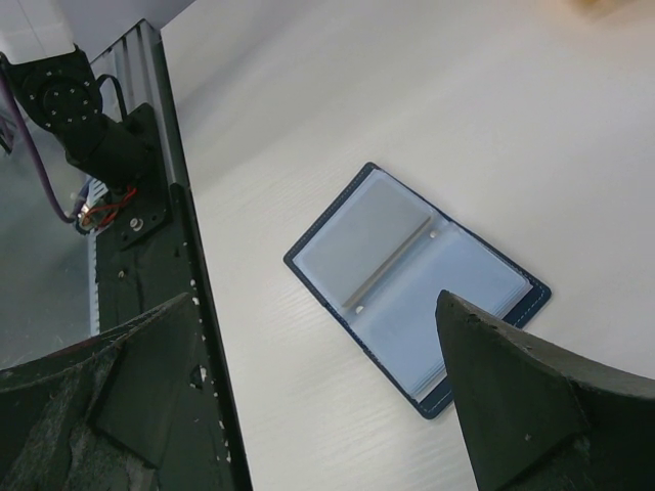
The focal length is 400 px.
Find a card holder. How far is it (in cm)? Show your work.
Position in the image: (379, 258)
Edges: (354, 338), (461, 227)
Span in the image = sqrt((461 - 354)^2 + (338 - 227)^2) = 154 px
Actual span: about 10.0 cm
Distance = focal length * actual span / span in the image = 400 * 10.0 / 154 = 26.0 cm
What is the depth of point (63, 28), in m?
0.326
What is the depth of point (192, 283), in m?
0.354
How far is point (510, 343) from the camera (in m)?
0.097
